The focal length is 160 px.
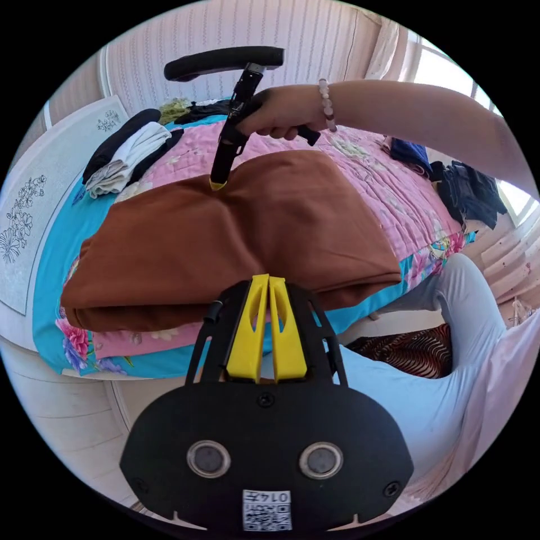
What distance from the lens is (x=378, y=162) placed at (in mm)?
419

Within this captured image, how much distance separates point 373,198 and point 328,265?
11.22 inches

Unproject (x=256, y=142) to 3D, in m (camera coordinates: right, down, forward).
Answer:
(-0.052, -0.418, 0.392)

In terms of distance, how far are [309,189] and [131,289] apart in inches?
11.75

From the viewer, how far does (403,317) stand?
83.7 centimetres

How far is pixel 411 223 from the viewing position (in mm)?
302

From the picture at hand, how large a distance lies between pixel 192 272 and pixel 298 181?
0.700ft

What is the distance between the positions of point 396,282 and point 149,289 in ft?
1.191

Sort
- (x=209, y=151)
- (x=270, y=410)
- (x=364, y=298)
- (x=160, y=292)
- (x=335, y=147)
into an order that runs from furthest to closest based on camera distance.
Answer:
1. (x=335, y=147)
2. (x=209, y=151)
3. (x=364, y=298)
4. (x=160, y=292)
5. (x=270, y=410)

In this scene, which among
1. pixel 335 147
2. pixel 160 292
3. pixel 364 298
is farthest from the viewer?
pixel 335 147

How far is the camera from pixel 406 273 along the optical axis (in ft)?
0.950

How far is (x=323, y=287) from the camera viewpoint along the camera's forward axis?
0.193 m

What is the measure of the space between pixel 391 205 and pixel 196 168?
0.514 metres

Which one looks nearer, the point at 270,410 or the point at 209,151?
the point at 270,410

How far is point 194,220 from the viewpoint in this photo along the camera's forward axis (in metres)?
0.205

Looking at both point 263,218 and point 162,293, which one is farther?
point 263,218

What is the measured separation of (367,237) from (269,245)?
0.155 metres

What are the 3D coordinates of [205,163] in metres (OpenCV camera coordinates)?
(-0.175, -0.288, 0.328)

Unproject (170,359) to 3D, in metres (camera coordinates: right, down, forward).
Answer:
(-0.164, 0.134, 0.202)

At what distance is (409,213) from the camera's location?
0.317 metres

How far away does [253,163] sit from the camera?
244 mm

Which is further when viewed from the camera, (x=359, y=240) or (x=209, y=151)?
(x=209, y=151)

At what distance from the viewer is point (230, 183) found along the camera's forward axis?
9.63 inches
